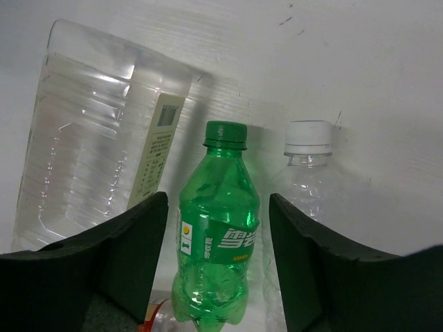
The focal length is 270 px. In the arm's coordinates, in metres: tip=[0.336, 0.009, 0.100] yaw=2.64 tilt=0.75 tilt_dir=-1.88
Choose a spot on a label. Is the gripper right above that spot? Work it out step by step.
Label: pixel (156, 151)
Going straight down, the gripper lands at: (229, 184)
Offset right in the image ≈ -0.055 m
Offset up in the image ≈ 0.023 m
Image right, in the arm's axes = (cos(yaw), sin(yaw)) = (cos(2.64), sin(2.64)) = (-0.877, 0.481)
Image up, in the arm's axes = (-sin(yaw), cos(yaw)) = (-0.481, -0.877)
Move = offset right × image right + offset up × image up = -0.055 × (-0.877, 0.481) + 0.023 × (-0.481, -0.877) = (0.037, -0.047) m
New position = tip + move = (0.336, 0.009) + (0.037, -0.047) = (0.373, -0.038) m
Distance to move = √(0.037² + (-0.047)²) = 0.060 m
Lined up (within 0.02 m)? 0.060 ≥ 0.02, so no
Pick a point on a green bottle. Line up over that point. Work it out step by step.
Green bottle: pixel (218, 242)
Going straight down, the gripper lands at: (229, 184)
Offset right in the image ≈ -0.005 m
Offset up in the image ≈ -0.037 m
Image right, in the arm's axes = (cos(yaw), sin(yaw)) = (cos(2.64), sin(2.64)) = (-0.877, 0.481)
Image up, in the arm's axes = (-sin(yaw), cos(yaw)) = (-0.481, -0.877)
Move = offset right × image right + offset up × image up = -0.005 × (-0.877, 0.481) + (-0.037) × (-0.481, -0.877) = (0.022, 0.030) m
New position = tip + move = (0.336, 0.009) + (0.022, 0.030) = (0.358, 0.039) m
Distance to move = √(0.022² + 0.030²) = 0.037 m
Lined up before the move (within 0.02 m)? 0.037 ≥ 0.02, so no
